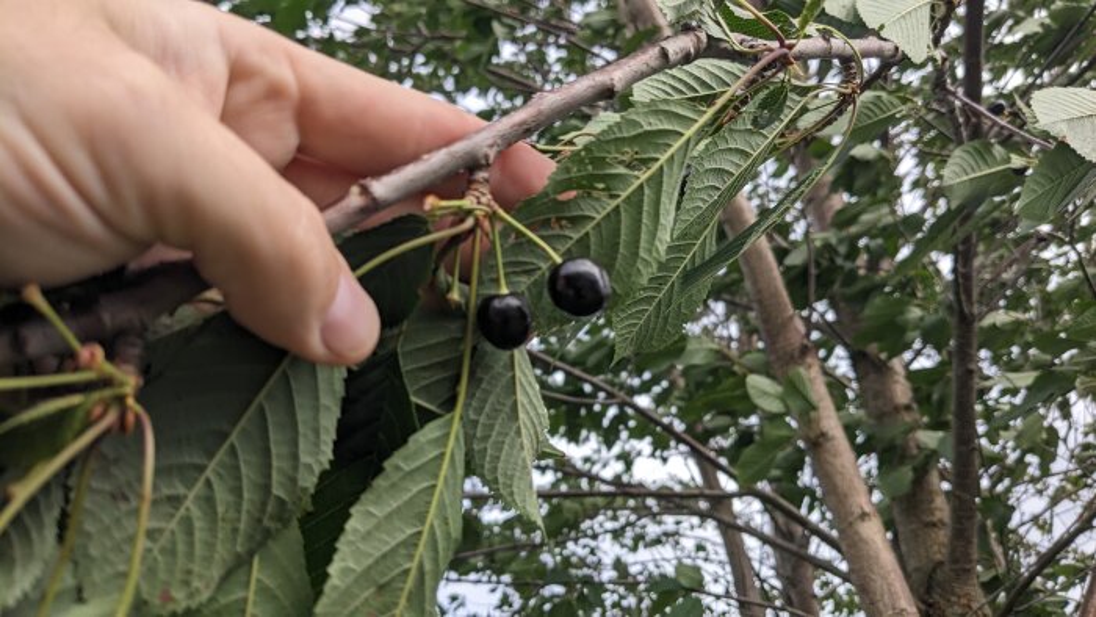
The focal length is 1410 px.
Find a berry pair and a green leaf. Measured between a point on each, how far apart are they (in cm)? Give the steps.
Berry pair: at (562, 292), depth ≈ 31.7 cm
Green leaf: at (210, 461), depth ≈ 29.3 cm
Offset across the image ≈ 8.2 cm
Depth offset = 31.7 − 29.3 = 2.4 cm
Straight-line distance = √(offset across the image² + depth offset²) = √(8.2² + 2.4²) = 8.5 cm
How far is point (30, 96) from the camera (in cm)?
29.3
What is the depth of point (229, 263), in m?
0.30
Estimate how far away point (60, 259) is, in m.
0.30
